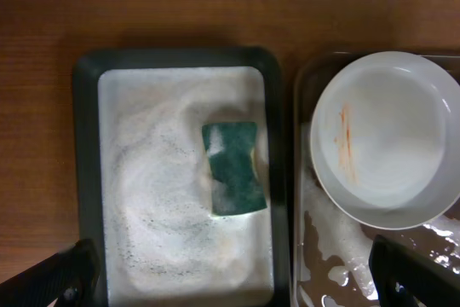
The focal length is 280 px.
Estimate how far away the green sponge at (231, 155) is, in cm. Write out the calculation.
True size: about 8.7 cm
Edges: (228, 123), (239, 213)
Apparent size = sqrt((239 - 228)^2 + (213 - 123)^2) = 91 px
Distance = focal length * true size / apparent size = 280 * 8.7 / 91 = 26.8 cm
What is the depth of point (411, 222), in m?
0.299
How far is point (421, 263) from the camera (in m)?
0.072
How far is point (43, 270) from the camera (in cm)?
7.1
